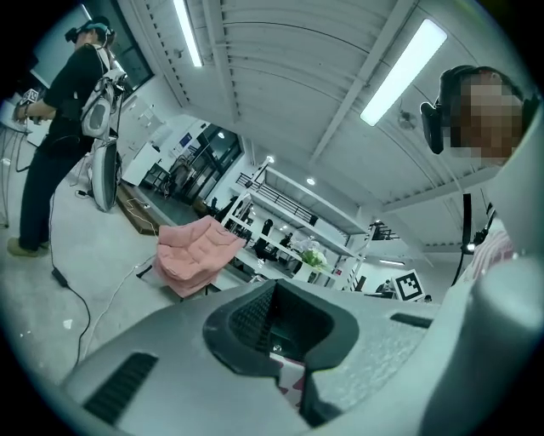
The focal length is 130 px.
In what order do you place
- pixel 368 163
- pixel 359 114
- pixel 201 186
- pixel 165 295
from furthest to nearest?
1. pixel 201 186
2. pixel 368 163
3. pixel 359 114
4. pixel 165 295

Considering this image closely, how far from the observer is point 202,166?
5147 mm

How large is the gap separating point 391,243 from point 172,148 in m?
8.097

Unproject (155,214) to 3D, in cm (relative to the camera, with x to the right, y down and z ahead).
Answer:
(-228.2, -4.1, 200.0)

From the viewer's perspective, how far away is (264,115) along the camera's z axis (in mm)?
2096

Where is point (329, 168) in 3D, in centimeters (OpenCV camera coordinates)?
(116.7, -99.5, 244.0)

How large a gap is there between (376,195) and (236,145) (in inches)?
282.92

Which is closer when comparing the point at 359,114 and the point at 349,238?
the point at 359,114

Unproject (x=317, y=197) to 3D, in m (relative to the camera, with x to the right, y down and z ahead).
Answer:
(0.630, -0.259, 1.750)

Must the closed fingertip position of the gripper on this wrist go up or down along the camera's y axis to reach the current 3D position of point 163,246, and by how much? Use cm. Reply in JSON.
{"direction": "down", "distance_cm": 20.9}

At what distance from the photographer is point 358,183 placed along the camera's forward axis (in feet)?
7.772

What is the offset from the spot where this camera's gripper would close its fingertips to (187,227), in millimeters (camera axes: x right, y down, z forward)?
(-946, 73, 1147)

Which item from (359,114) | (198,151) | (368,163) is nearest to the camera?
(359,114)

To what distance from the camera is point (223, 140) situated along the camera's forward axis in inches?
218.22

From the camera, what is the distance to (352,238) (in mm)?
2213

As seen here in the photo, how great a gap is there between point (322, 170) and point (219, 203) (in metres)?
5.982

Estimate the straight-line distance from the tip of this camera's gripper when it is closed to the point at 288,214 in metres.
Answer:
1.627

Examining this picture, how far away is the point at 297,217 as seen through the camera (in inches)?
67.97

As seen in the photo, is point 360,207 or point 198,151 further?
point 198,151

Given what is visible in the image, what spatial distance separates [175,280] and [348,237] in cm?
271.4

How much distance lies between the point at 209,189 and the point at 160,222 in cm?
513.1

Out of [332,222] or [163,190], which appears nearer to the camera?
[332,222]

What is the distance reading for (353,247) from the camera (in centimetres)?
209.6

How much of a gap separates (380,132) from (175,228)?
271.8 centimetres

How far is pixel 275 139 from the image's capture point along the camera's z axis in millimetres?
2480

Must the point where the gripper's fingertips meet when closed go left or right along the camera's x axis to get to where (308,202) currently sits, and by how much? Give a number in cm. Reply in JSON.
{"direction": "right", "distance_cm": 58.5}

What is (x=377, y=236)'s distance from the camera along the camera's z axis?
4790 mm
